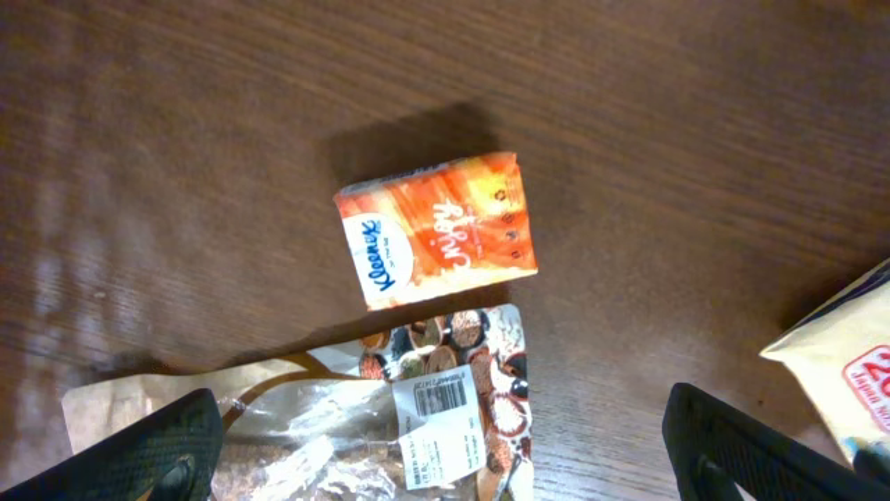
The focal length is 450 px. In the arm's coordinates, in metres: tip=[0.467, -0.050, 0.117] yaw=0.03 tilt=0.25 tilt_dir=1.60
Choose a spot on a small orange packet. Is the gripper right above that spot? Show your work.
Small orange packet: at (434, 217)
Going straight down, the gripper lands at: (443, 287)
Offset right in the image ≈ -0.004 m
Offset up in the image ≈ 0.029 m
Image right, in the arm's axes = (cos(yaw), sin(yaw)) = (cos(0.03), sin(0.03)) = (1.000, 0.030)
Image up, in the arm's axes = (-sin(yaw), cos(yaw)) = (-0.030, 1.000)
Move = offset right × image right + offset up × image up = -0.004 × (1.000, 0.030) + 0.029 × (-0.030, 1.000) = (-0.005, 0.029) m
Target = tip + move = (0.467, -0.050) + (-0.005, 0.029) = (0.462, -0.021) m
Length of the move = √((-0.005)² + 0.029²) = 0.029 m
Lined up (within 0.02 m)? 0.029 ≥ 0.02, so no
